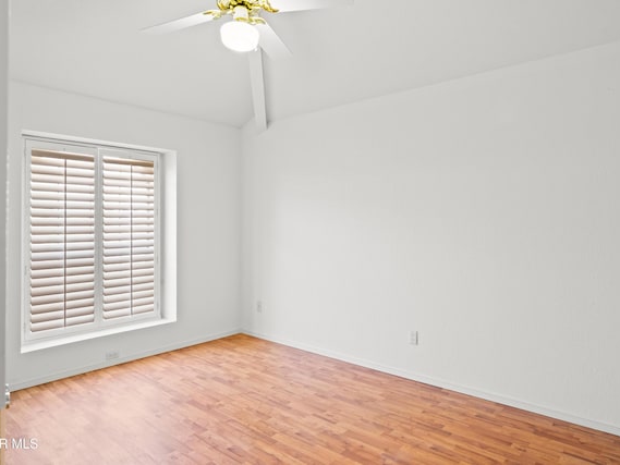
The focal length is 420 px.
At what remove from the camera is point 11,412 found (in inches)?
119

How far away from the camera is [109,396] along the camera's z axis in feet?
10.8

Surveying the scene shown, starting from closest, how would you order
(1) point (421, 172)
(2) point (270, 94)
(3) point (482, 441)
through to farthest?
(3) point (482, 441) < (1) point (421, 172) < (2) point (270, 94)

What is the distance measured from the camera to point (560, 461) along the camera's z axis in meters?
2.40

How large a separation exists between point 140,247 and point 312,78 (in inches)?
98.4

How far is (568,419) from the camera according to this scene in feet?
9.49

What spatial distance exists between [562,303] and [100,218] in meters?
4.06

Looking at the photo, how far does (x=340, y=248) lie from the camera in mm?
4222

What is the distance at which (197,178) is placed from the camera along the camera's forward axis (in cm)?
474

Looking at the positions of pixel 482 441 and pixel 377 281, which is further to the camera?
pixel 377 281

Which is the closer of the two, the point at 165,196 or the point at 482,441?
the point at 482,441

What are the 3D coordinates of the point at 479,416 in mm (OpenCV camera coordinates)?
(1208, 1309, 2961)

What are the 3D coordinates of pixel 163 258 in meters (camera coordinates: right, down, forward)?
(-1.63, 0.29, 4.67)

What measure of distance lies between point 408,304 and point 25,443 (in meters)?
2.95

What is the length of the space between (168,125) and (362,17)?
92.1 inches

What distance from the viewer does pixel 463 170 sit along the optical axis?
3.39m

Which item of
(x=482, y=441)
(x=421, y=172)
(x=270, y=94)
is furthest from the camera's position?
(x=270, y=94)

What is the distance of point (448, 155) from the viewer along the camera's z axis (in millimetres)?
3471

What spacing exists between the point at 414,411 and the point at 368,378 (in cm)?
70

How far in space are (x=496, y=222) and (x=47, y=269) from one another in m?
3.84

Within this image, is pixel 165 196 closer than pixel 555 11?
No

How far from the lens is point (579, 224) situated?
286 centimetres

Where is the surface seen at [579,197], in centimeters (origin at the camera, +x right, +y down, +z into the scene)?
(185, -24, 286)
